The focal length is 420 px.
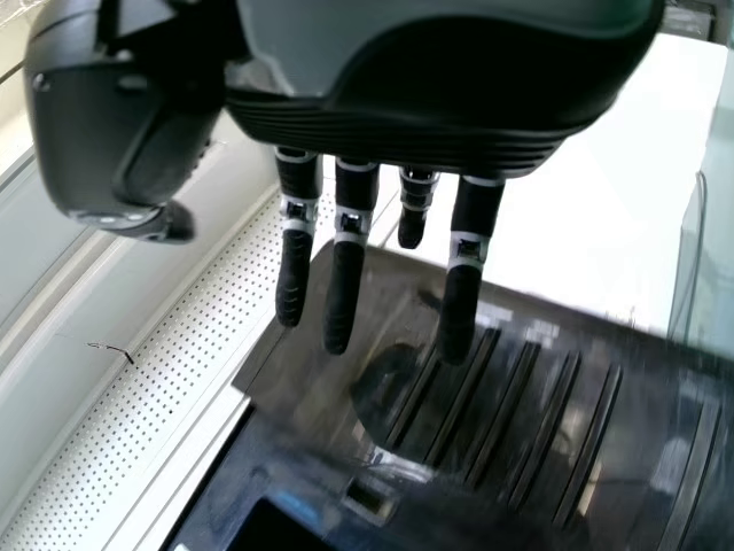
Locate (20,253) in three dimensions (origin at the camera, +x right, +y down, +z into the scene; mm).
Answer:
(-746, 10, 654)

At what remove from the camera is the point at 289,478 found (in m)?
0.191

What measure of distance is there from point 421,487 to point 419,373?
0.050m

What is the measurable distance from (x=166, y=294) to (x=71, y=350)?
0.283m

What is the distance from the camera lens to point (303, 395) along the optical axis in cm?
19.2

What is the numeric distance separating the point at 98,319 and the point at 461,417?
37.32 inches

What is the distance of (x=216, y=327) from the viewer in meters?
0.910

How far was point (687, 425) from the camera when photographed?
12.6cm

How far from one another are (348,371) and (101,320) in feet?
2.941

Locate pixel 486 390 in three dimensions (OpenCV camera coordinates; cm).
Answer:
(4.3, 5.9, 16.5)

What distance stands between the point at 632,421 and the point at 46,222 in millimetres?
977

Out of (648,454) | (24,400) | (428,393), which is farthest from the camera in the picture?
(24,400)

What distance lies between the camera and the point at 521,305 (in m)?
0.193

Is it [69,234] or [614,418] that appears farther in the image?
[69,234]

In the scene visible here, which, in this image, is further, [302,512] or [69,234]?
[69,234]

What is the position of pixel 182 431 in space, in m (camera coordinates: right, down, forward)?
(-0.415, 0.378, 0.756)

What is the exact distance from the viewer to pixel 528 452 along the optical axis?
0.470 feet

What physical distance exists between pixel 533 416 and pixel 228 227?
1039 millimetres

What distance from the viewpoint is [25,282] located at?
2.243 ft

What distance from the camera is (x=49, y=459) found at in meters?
0.758

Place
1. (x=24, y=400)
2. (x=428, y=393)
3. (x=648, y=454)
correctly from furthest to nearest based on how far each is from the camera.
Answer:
(x=24, y=400) → (x=428, y=393) → (x=648, y=454)

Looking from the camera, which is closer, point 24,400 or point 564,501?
point 564,501

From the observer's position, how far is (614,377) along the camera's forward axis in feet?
0.496
